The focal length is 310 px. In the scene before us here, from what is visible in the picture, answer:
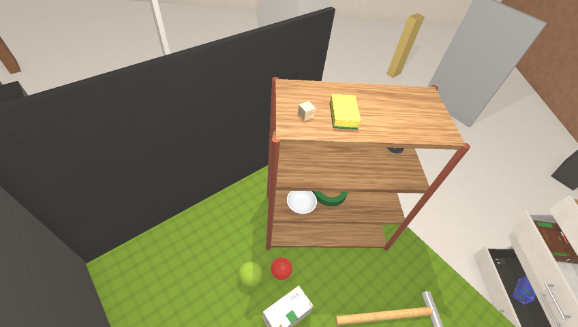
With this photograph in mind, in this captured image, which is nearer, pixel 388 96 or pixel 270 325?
pixel 388 96

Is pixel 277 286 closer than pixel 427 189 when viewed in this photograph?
No

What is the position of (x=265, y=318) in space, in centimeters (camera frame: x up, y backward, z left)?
(-44.0, -87.1, 6.7)

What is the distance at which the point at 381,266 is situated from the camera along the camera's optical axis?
3.448 feet

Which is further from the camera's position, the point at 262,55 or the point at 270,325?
the point at 262,55

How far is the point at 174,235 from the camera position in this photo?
3.482ft

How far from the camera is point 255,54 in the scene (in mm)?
897

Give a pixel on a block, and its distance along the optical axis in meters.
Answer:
[306, 110], 0.667 meters

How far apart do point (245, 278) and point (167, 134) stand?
48.6 cm

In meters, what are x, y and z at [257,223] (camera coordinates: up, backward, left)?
(-0.220, -1.115, 0.113)

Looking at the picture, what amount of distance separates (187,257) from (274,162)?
547mm

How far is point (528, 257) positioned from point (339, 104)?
4.432 ft

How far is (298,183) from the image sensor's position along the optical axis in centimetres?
79.2

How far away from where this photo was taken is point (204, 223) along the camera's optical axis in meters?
1.100

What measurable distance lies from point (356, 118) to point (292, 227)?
1.854 ft

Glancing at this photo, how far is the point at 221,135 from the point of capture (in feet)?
3.396

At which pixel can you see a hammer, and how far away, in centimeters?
[395, 314], 93.3 centimeters

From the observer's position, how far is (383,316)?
927 mm

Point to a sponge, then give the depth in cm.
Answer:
(344, 112), 67.2 cm

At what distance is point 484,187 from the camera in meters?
2.212

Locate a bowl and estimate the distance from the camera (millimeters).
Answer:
(301, 201), 961 millimeters
